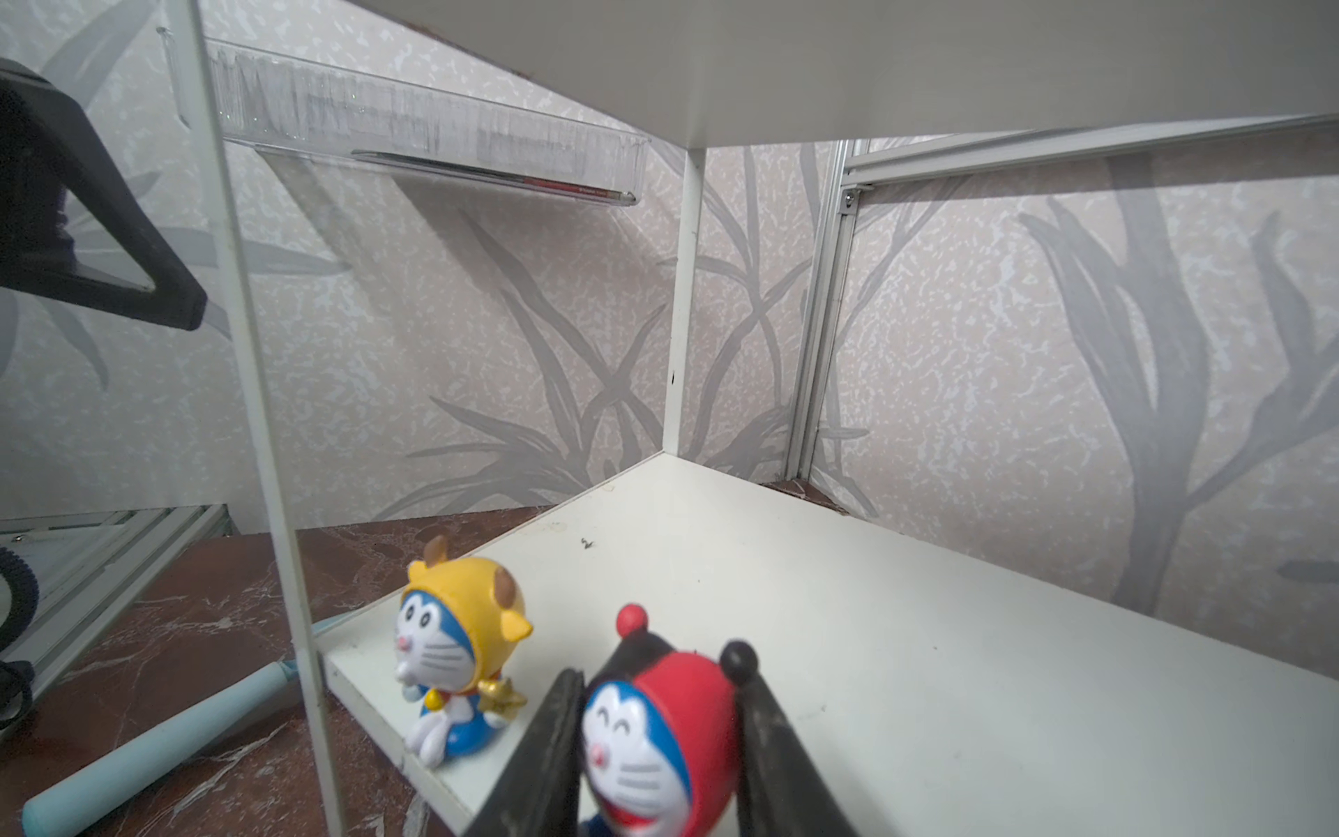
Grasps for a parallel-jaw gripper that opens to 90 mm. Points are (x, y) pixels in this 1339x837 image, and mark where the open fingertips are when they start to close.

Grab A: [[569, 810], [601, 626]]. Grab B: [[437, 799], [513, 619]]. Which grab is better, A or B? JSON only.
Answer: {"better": "B", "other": "slips"}

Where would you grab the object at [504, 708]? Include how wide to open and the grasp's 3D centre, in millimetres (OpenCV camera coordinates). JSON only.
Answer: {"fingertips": [[354, 756], [540, 638]], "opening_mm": 47, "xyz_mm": [-47, 61, 116]}

